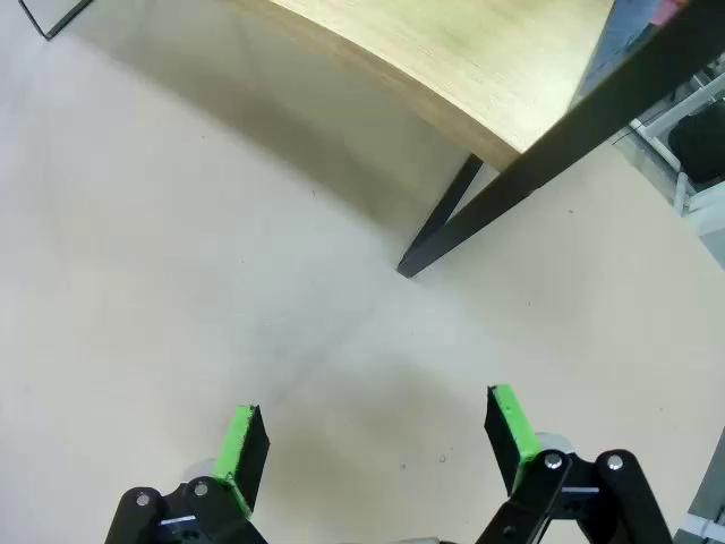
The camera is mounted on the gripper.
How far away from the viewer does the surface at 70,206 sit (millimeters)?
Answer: 266
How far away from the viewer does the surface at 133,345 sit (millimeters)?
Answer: 250
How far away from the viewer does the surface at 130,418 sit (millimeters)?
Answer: 241
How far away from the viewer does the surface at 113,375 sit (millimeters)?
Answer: 246
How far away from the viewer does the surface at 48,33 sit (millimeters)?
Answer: 298
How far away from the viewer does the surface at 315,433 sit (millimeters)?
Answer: 244
